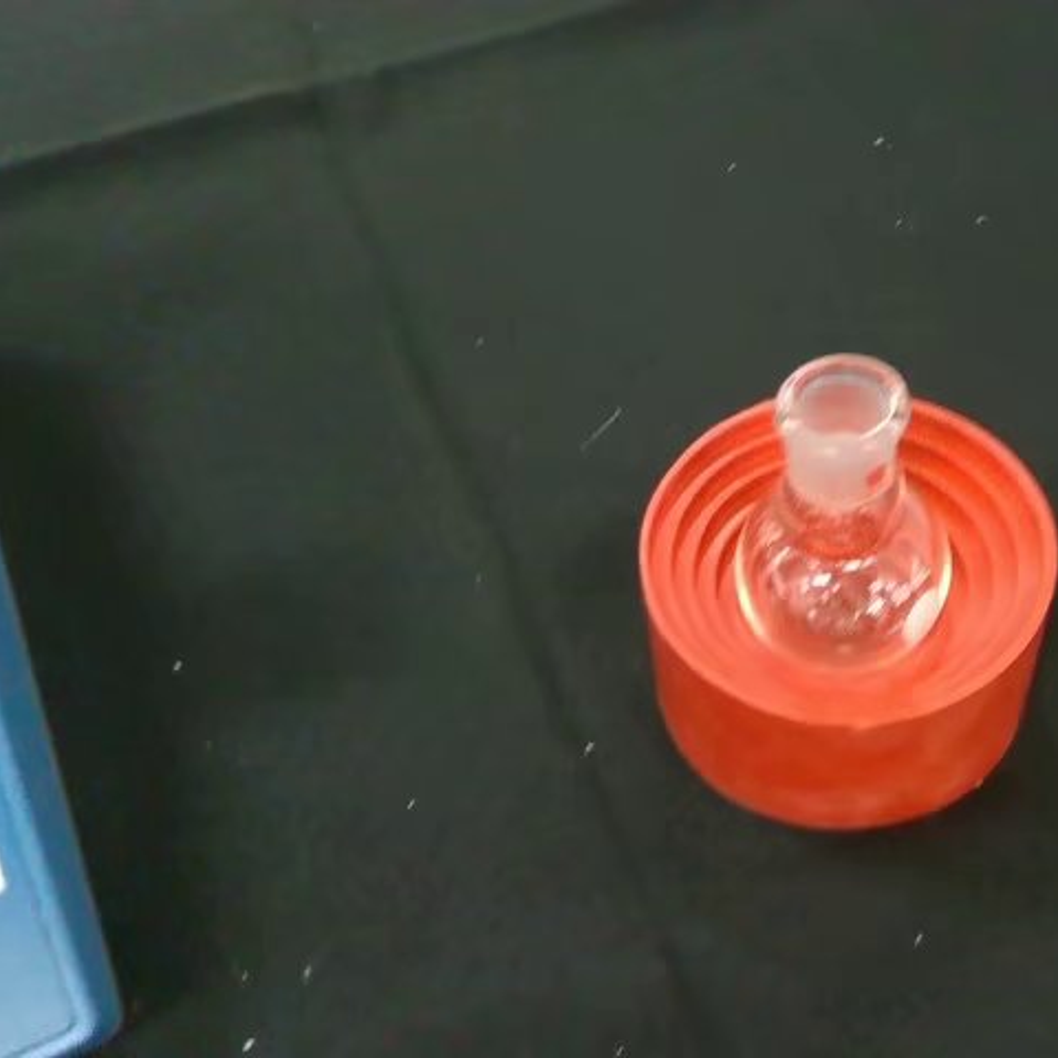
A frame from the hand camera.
**Hey, how wide's the round-bottom flask @ (845,556)? Tell me briefly.**
To grasp the round-bottom flask @ (845,556), the gripper must open about 3.7 centimeters.

**Between the round-bottom flask @ (845,556) and the red ribbed stand @ (810,748), what's the distance? Tell me briefly.**
distance from the round-bottom flask @ (845,556) to the red ribbed stand @ (810,748) is roughly 4.2 centimeters

**What's the depth to the round-bottom flask @ (845,556)? Tell me briefly.**
The distance from the camera to the round-bottom flask @ (845,556) is 28.8 centimeters.

**Give me the depth of the red ribbed stand. Tell me briefly.**
Relative to the camera, the red ribbed stand sits at a depth of 28.6 centimeters.

